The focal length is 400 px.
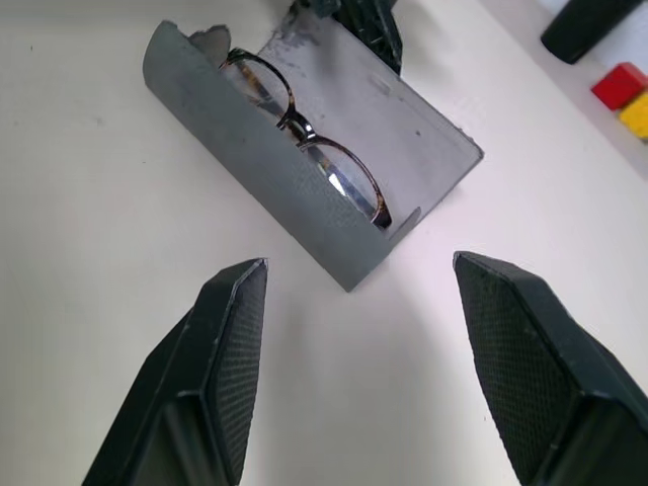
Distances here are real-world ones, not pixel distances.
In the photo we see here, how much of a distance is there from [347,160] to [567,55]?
451 millimetres

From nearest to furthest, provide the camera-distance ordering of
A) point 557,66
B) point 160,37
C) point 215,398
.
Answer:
point 215,398 < point 160,37 < point 557,66

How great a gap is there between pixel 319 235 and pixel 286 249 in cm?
1.8

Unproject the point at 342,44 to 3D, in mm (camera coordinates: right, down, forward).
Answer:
(13, -118, 237)

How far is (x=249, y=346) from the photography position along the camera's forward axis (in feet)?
0.261

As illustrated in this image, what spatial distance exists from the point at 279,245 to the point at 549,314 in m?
0.137

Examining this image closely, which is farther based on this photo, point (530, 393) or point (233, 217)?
point (233, 217)

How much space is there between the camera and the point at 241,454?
0.074 meters

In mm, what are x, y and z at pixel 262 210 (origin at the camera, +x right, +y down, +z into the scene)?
(-28, -16, 198)

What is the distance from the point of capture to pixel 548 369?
62 mm

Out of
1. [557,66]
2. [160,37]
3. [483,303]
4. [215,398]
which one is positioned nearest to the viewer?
[215,398]

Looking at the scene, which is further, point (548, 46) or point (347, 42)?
point (548, 46)

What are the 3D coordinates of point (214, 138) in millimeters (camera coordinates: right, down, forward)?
(-51, -50, 193)

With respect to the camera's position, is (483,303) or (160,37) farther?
(160,37)

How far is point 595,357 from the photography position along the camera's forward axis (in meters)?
0.060

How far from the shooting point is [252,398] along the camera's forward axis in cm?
8.1

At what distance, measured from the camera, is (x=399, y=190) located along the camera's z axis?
235 millimetres

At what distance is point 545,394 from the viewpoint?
62 mm

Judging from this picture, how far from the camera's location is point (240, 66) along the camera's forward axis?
23.6 cm

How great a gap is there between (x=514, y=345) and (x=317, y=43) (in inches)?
8.84

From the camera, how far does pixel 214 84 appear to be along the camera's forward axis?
0.599ft

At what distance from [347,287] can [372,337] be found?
0.084ft
